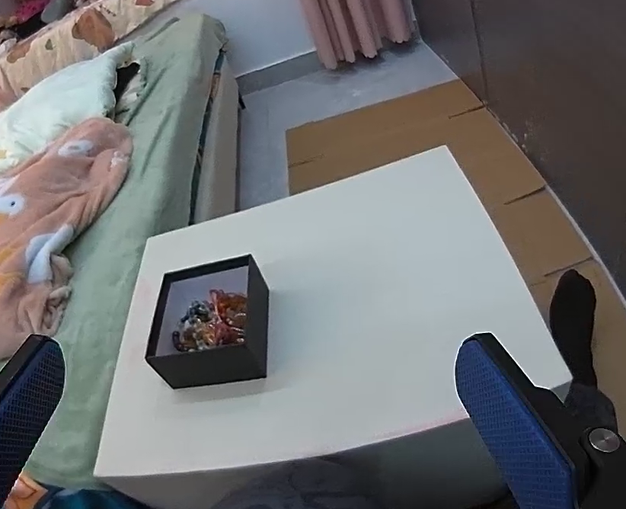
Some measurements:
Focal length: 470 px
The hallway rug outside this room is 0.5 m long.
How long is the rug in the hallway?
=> The hallway rug is 0.5 m long.
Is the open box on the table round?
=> No, it's square.
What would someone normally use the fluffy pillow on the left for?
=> Resting their head on
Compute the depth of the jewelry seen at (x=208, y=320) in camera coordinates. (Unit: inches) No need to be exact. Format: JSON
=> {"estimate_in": 19}
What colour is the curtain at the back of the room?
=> Dusty pink
